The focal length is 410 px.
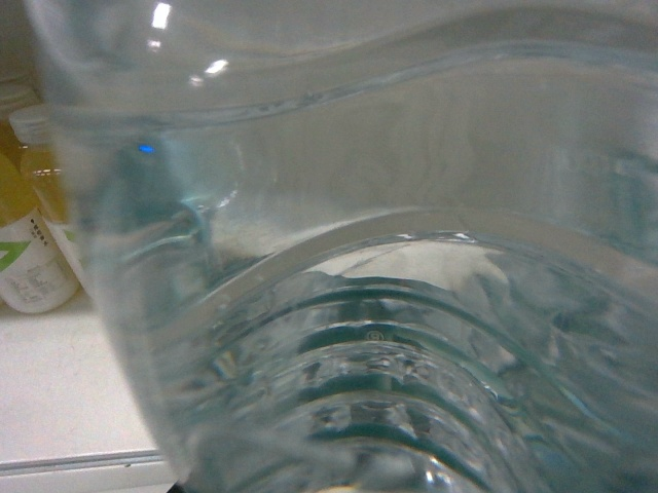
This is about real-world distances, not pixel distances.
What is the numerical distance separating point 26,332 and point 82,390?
4.07 inches

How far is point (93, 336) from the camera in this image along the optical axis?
0.373 meters

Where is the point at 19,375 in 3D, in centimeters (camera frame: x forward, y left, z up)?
(34.2, 26.4, -10.2)

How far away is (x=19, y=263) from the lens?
0.350 m

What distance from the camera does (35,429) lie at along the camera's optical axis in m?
0.303

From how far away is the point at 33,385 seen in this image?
33.4cm

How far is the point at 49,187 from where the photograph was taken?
315mm

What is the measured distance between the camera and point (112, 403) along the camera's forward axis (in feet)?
1.047

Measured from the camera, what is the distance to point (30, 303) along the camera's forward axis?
37.5 centimetres

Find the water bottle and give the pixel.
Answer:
(391, 308)

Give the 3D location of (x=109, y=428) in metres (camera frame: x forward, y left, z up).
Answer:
(0.302, 0.166, -0.129)

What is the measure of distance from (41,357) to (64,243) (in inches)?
4.15

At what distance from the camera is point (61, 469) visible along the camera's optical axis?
28.3 centimetres
